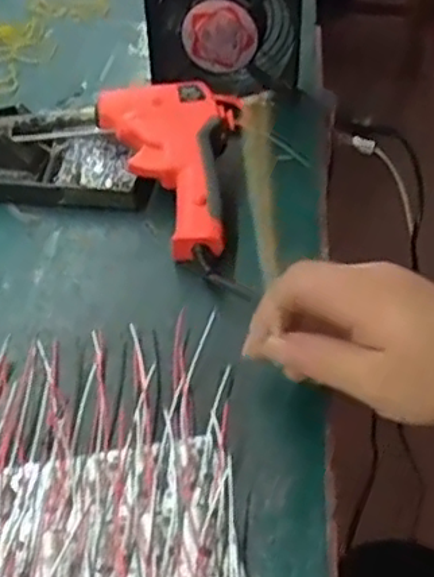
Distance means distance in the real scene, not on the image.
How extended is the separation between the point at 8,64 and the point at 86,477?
460 millimetres

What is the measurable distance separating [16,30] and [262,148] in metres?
0.59

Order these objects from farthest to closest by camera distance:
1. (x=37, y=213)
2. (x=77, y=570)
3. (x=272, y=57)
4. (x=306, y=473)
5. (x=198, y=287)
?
(x=272, y=57) → (x=37, y=213) → (x=198, y=287) → (x=306, y=473) → (x=77, y=570)

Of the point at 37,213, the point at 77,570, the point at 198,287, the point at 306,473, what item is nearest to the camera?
the point at 77,570

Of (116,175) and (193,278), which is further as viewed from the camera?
(116,175)

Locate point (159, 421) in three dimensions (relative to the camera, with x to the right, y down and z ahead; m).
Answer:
(-0.030, 0.070, 0.414)

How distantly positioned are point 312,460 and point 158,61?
38.5cm

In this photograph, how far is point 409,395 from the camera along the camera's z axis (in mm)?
364

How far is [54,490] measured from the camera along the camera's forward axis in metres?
0.38

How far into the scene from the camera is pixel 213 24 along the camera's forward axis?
0.61 metres

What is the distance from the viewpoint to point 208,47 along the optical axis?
0.62 metres

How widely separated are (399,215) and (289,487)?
422mm

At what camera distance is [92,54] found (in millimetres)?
751

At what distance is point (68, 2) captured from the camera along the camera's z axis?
82.2 cm

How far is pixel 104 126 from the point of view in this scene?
1.850 feet

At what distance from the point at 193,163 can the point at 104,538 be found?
264 mm

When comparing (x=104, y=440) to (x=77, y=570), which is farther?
(x=104, y=440)

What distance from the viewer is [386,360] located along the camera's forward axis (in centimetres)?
36.5

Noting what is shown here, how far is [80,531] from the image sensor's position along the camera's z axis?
36.5cm

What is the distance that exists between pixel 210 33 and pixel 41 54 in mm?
207

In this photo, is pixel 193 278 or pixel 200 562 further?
pixel 193 278

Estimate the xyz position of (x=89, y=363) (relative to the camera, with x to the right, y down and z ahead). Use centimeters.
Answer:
(-7.2, 4.2, 44.1)

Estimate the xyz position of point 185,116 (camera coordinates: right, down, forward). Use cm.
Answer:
(-2.3, -12.4, 55.5)
